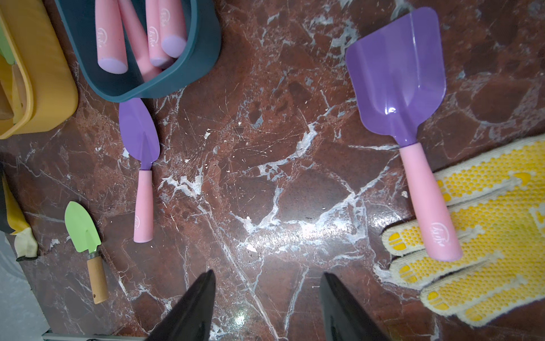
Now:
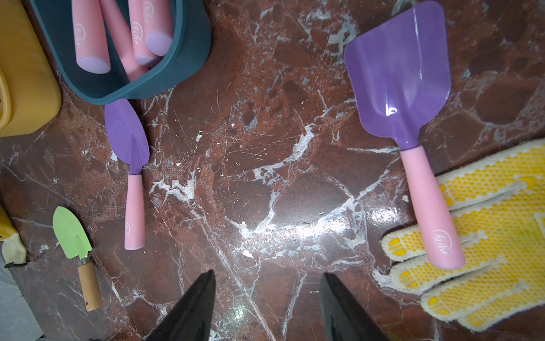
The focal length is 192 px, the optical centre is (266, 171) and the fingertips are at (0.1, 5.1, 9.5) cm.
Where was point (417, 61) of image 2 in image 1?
[415, 63]
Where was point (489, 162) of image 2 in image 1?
[485, 159]
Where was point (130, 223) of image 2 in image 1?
[139, 217]
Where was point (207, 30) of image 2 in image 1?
[218, 34]
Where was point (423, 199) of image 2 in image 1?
[421, 194]
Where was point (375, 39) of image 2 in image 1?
[375, 42]
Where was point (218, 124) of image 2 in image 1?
[225, 122]
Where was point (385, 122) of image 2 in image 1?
[384, 120]
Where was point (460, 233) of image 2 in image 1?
[458, 228]
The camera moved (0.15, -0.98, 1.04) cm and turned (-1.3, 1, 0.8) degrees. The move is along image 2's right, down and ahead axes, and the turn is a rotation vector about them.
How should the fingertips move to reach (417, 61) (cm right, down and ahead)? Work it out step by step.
Match in image 1: (415, 63)
Lens distortion: small
Without the rotation = (415, 63) rotated by (1.3, -1, -0.8) degrees = (410, 57)
Disparity in x = 410 - 417 = -7 px, too small to triangulate
Depth by eye ≈ 15.7 cm
Right of the camera ≈ 12.5 cm
Down from the camera ≈ -8.4 cm
Offset = (right, down, depth) - fingertips = (12.5, -8.4, 15.7) - (0.1, 5.1, 9.5) = (12.4, -13.5, 6.2) cm
Is that point where the fingertips would close? no
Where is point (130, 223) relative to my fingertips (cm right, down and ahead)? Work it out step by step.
Match in image 1: (139, 217)
Lens distortion: small
Without the rotation = (139, 217) rotated by (1.3, -1, -0.8) degrees = (135, 215)
Disparity in y = 215 - 223 = -8 px, too small to triangulate
Depth by eye ≈ 27.4 cm
Right of the camera ≈ -19.5 cm
Down from the camera ≈ 6.9 cm
Offset = (right, down, depth) - fingertips = (-19.5, 6.9, 27.4) - (0.1, 5.1, 9.5) = (-19.6, 1.8, 17.9) cm
Is that point where the fingertips would close? no
